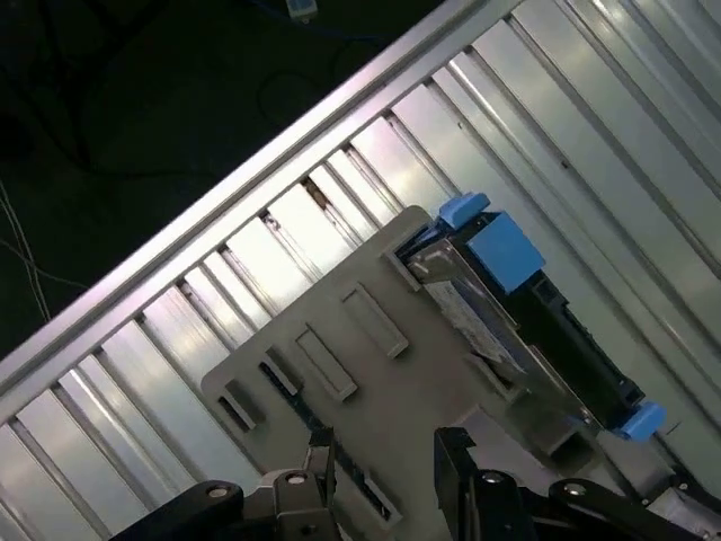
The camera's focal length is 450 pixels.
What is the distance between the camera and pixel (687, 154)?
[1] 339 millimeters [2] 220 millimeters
[1]
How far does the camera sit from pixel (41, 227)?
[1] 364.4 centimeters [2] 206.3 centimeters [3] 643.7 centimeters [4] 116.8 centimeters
[4]
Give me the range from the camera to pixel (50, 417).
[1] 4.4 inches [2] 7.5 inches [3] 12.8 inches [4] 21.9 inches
[3]
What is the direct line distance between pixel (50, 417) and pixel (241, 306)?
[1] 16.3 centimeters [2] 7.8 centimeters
[1]
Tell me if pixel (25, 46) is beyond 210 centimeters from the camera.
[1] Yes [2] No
[2]
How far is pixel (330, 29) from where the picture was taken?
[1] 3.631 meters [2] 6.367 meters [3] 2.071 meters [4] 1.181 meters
[4]
